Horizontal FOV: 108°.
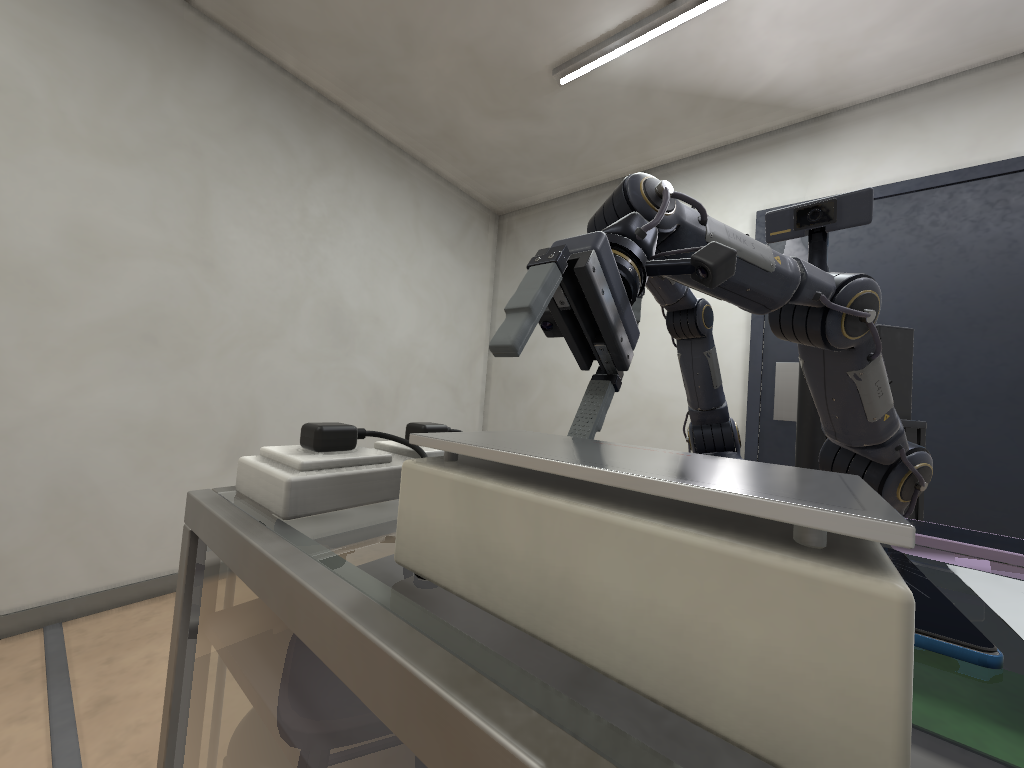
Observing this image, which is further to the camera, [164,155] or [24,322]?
[164,155]

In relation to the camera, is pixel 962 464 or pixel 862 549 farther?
pixel 962 464

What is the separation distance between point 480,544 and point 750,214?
2.590m

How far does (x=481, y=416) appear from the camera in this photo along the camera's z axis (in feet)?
10.503

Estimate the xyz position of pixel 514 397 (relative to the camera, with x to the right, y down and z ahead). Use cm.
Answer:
(2.0, 10.9, 302.9)

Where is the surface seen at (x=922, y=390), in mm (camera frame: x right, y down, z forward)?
(1796, 28, 1643)

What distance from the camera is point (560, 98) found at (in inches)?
77.84

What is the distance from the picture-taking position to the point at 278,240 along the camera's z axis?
6.327ft

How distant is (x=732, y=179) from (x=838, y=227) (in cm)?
175.9

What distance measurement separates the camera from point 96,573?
1.465 meters

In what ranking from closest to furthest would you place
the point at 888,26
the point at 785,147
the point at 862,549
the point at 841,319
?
the point at 862,549 < the point at 841,319 < the point at 888,26 < the point at 785,147

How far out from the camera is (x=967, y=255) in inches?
62.77

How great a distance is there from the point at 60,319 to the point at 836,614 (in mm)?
2172

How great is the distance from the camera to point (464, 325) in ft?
9.856

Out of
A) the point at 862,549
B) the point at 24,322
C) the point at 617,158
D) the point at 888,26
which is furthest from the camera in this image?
the point at 617,158

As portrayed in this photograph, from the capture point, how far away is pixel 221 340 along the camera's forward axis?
175.4 cm

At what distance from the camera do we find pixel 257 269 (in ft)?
6.099

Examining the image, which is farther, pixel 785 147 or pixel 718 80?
pixel 785 147

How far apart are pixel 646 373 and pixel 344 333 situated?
1.874 meters

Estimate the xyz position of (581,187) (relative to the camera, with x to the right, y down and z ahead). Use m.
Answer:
(0.513, -1.450, 2.771)

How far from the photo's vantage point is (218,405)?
1.753 metres

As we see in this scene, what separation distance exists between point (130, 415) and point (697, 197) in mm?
3068

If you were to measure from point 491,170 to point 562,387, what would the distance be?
1.620 meters
